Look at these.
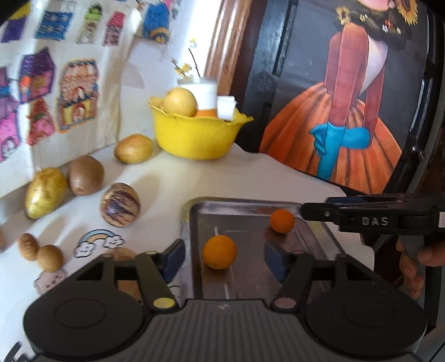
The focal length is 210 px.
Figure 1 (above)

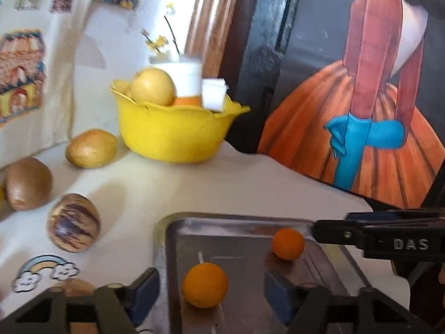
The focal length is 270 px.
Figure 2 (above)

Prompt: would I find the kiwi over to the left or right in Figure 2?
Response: Left

